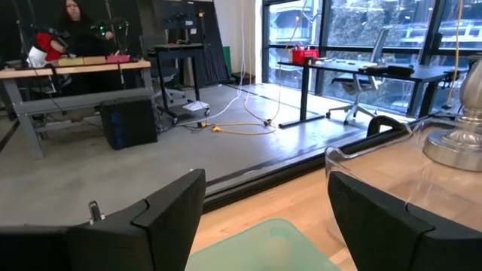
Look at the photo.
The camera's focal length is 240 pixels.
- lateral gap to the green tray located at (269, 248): right: 0.014 metres
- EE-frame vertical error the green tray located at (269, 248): down: 0.115 metres
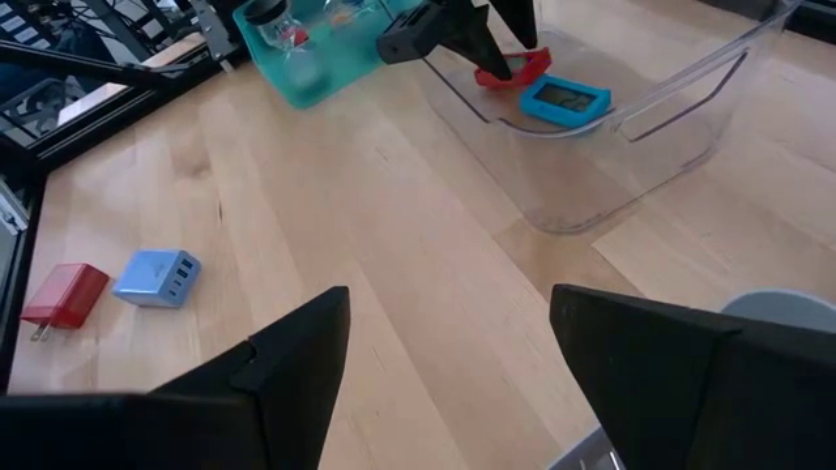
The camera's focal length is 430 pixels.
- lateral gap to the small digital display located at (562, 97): right: 0.107 metres
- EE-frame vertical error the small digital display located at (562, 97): up: 0.037 metres
